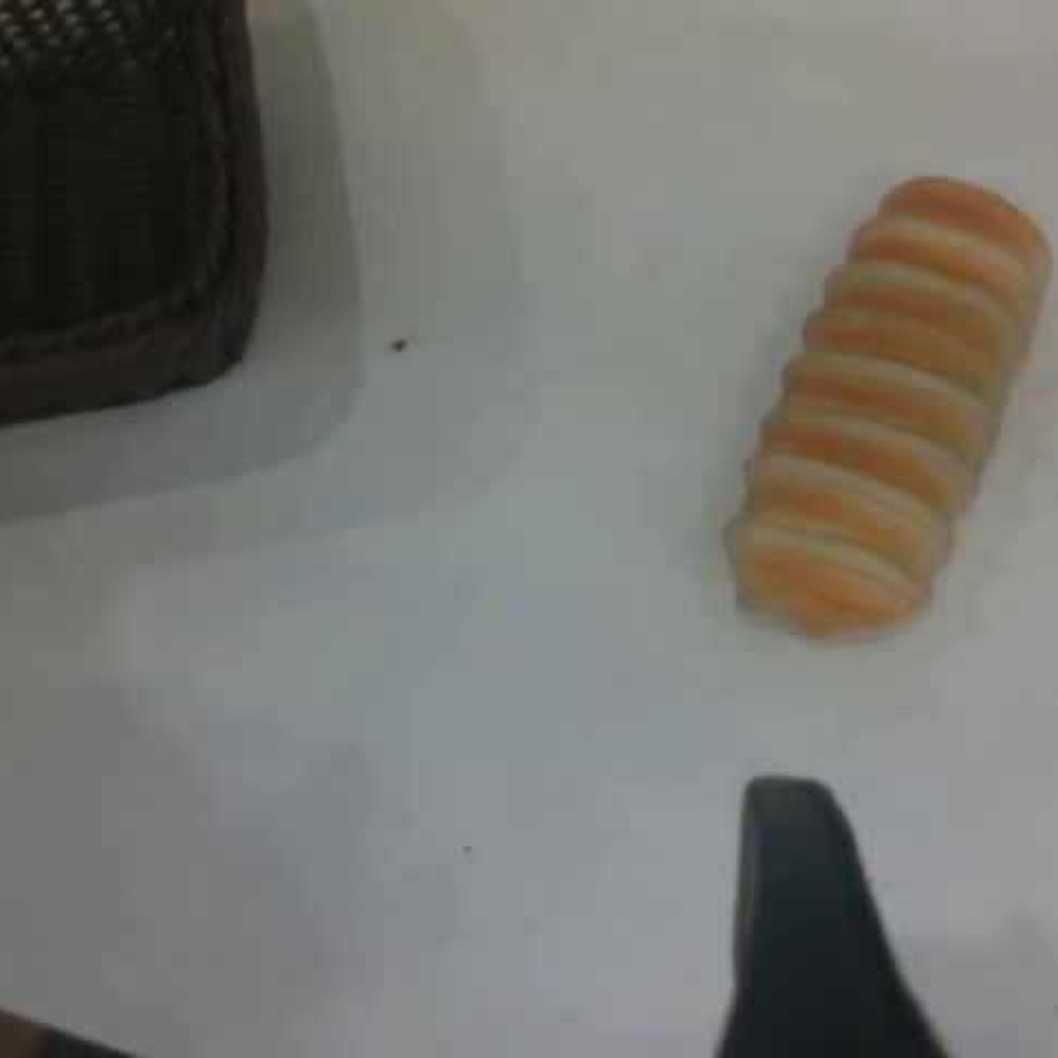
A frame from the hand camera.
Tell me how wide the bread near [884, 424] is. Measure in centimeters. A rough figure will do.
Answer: About 6 centimeters, judging by the image.
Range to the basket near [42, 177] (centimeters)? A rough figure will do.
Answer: The basket near [42, 177] sits about 49 centimeters away.
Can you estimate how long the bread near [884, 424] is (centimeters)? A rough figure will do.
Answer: Roughly 14 centimeters at its longest.
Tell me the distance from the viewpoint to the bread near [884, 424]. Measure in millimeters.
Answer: Approximately 375 millimeters.
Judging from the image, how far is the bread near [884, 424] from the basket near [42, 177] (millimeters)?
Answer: 311 millimeters or so.
